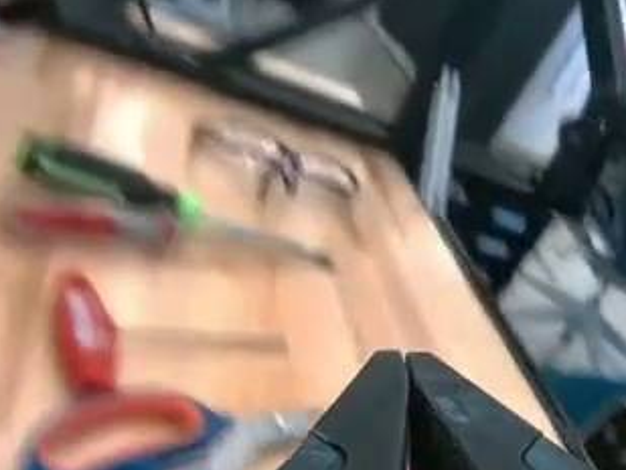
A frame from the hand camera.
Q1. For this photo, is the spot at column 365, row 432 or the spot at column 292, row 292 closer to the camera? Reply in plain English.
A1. The spot at column 365, row 432, it seems.

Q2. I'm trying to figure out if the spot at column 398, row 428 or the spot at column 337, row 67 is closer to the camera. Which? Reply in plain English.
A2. The spot at column 398, row 428, by the look of it.

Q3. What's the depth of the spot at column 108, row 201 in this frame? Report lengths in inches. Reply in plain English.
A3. Close to 15.7 inches.

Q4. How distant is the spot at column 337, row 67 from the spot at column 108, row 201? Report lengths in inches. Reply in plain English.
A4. Somewhere around 19.1 inches.

